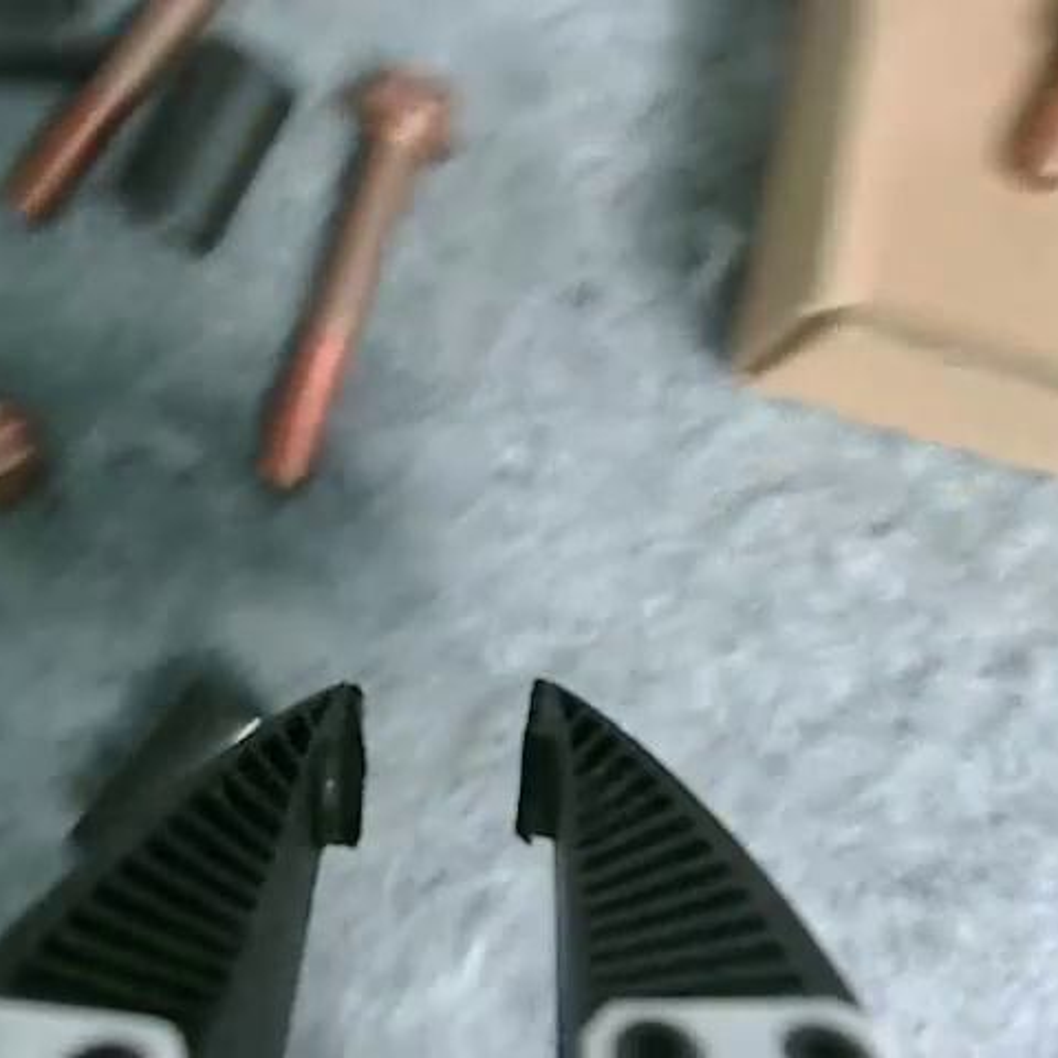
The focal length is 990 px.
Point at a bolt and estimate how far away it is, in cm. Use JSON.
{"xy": [347, 274], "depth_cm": 16.8}
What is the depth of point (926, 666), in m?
0.176
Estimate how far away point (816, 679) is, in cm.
17.5
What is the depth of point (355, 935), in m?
0.168
